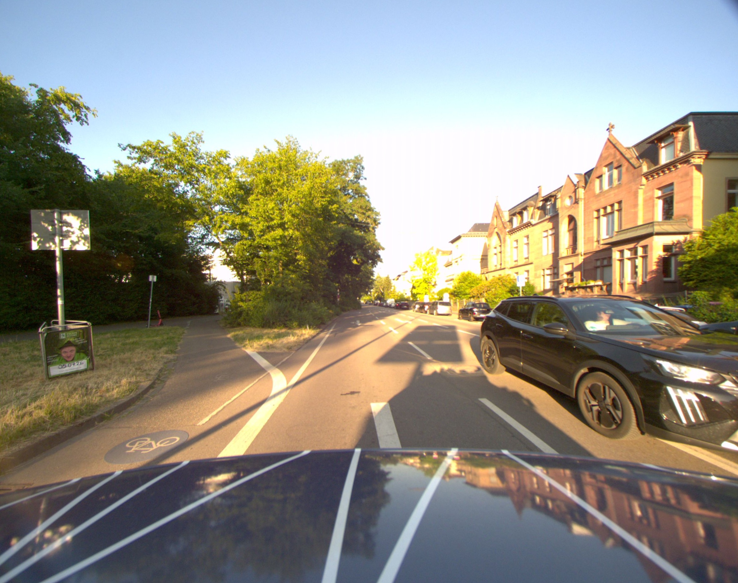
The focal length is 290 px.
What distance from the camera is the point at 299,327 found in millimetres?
14680

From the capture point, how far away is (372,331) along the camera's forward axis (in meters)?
15.4

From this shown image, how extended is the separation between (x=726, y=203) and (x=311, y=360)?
2637 cm

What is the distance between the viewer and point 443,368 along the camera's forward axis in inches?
270

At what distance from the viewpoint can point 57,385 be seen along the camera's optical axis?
4884 mm

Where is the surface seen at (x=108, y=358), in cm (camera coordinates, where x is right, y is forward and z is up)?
(-734, 765, -189)

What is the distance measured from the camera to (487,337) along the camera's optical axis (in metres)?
5.74

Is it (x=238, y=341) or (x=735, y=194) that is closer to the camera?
(x=238, y=341)

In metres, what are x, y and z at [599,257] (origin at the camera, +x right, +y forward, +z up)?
(18.81, 24.44, 2.73)

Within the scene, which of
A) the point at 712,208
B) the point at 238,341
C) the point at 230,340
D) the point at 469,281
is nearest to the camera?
the point at 238,341

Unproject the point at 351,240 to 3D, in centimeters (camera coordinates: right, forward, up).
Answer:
(-193, 3063, 529)

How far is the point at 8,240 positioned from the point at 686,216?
36.2 metres

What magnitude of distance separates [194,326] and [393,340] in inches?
570

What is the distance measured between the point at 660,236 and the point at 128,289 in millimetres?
34148

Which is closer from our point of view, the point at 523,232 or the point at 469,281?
the point at 523,232

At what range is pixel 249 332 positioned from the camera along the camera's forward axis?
14.1m

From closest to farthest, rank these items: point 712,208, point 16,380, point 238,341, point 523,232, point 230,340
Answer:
point 16,380 → point 238,341 → point 230,340 → point 712,208 → point 523,232

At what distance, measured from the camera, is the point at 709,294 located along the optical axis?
14.8 meters

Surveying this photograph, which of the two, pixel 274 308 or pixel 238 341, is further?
pixel 274 308

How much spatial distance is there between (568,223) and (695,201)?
32.1 feet

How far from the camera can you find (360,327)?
17923 millimetres

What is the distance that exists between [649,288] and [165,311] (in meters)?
34.8

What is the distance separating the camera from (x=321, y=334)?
1504 cm
